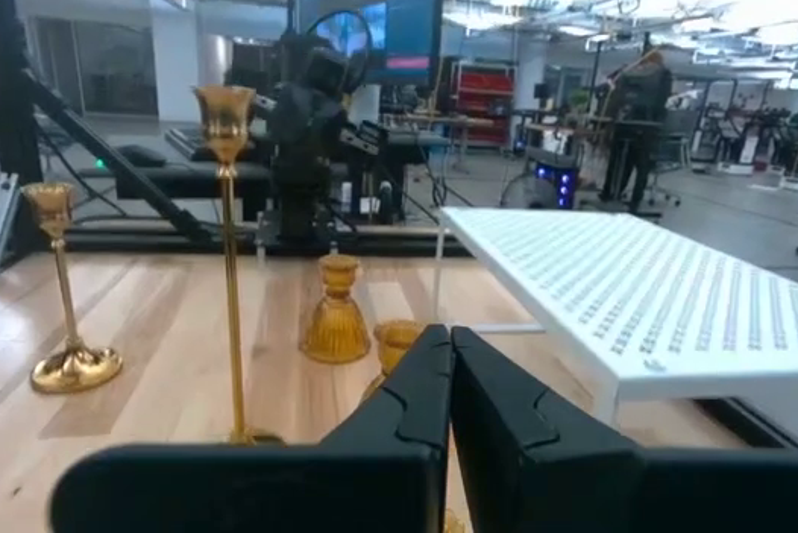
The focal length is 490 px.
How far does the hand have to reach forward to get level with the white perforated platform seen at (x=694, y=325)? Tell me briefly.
Approx. 5.7 inches.
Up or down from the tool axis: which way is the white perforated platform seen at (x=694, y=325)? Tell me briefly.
It's down in the gripper's frame.
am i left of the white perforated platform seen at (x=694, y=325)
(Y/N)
Y
